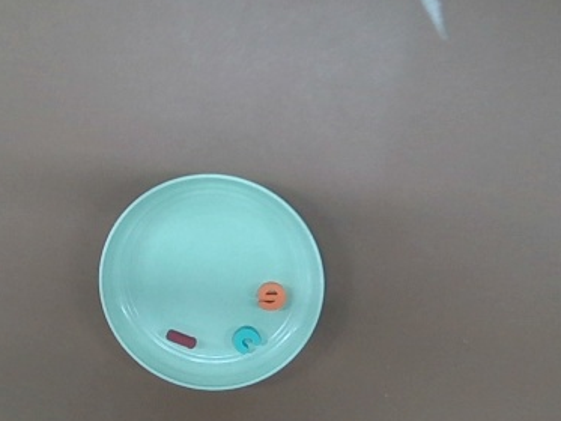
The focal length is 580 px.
[request] The surface at x=104, y=330 is how far from the camera (centimetres)? Digits only.
[reply] 54.0
[request] For this image, determine the depth of the surface at x=429, y=375. Use centimetres. Digits only.
[reply] 55.9
[request] How far from the surface at x=30, y=324 is the surface at x=429, y=375 (centimetres)? Digits only.
[reply] 38.1
[request] Can you tell how far the surface at x=30, y=324 is from the camera (centimetres)? Digits only.
[reply] 53.6
